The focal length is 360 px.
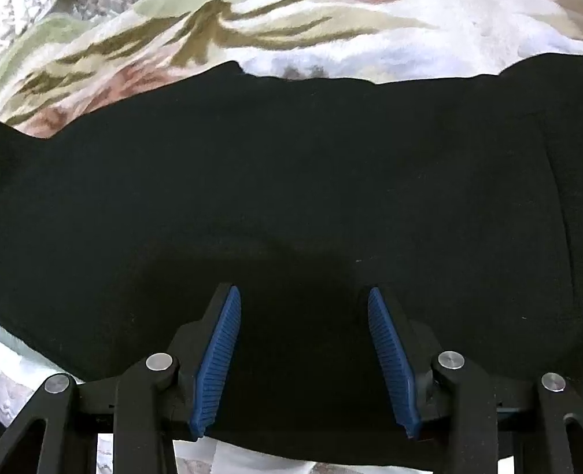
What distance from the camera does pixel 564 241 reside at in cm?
10.9

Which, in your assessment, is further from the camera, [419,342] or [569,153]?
[569,153]

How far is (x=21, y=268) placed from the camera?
186 mm

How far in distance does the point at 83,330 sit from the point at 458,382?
17.1 cm

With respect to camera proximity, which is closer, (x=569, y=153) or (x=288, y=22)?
(x=569, y=153)

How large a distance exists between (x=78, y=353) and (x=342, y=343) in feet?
0.43

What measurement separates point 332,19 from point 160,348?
0.28 meters

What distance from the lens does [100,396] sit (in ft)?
0.24

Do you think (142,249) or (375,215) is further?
(142,249)

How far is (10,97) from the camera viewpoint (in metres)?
0.36

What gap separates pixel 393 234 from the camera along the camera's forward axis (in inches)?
5.59

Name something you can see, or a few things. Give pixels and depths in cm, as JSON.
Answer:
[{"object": "towel", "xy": [281, 7], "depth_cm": 30.3}]

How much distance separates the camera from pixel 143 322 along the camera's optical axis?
15.5 centimetres

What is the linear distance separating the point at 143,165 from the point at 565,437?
0.758 ft

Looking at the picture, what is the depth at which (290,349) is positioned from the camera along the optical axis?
136 mm

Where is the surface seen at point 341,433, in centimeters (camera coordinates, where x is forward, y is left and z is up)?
(11.9, -1.8, -7.5)

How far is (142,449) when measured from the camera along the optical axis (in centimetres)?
5.5

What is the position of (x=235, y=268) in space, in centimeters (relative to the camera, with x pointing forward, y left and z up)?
(15.5, 2.5, -1.4)
